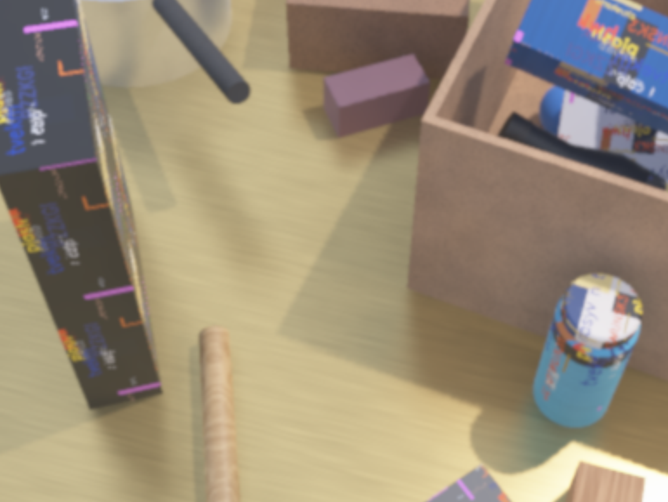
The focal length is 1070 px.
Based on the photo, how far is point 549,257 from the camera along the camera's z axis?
826mm

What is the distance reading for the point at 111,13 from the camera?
39.50 inches

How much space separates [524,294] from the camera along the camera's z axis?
87.8 centimetres

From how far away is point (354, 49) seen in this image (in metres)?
1.070

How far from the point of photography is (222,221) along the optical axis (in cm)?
98.9
